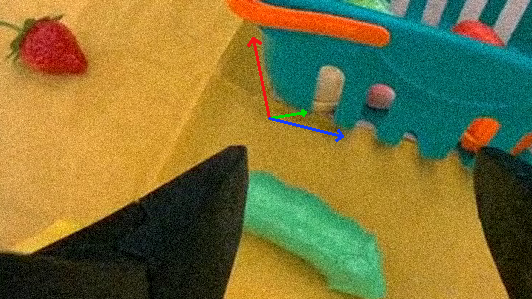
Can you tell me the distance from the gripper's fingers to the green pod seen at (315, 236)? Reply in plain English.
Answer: The separation between the fingertips and the green pod seen at (315, 236) measures 10.9 cm.
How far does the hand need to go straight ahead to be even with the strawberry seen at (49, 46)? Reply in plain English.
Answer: The strawberry seen at (49, 46) lies ahead of the gripper tips, along the gripper axis, by 15.8 cm.
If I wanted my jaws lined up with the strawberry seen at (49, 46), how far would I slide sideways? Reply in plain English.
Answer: To line the gripper up with the strawberry seen at (49, 46), it needs to move 15.9 cm to the left.
